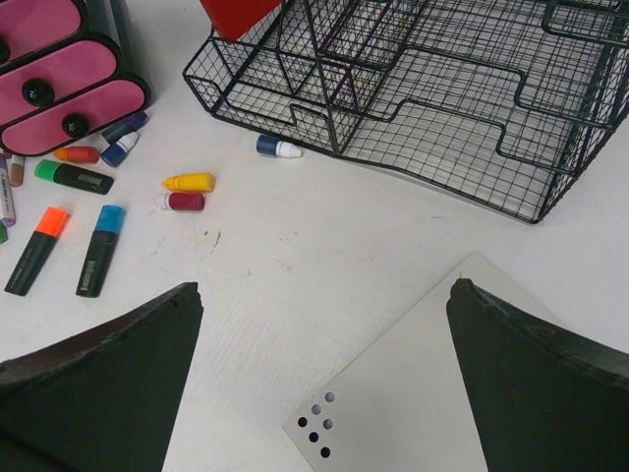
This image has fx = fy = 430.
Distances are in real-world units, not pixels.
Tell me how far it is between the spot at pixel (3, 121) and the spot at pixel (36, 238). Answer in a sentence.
It comes to 14.0 cm.
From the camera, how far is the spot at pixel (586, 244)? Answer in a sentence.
I'd say 38.2 cm.
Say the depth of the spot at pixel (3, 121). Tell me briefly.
Depth: 49.5 cm.
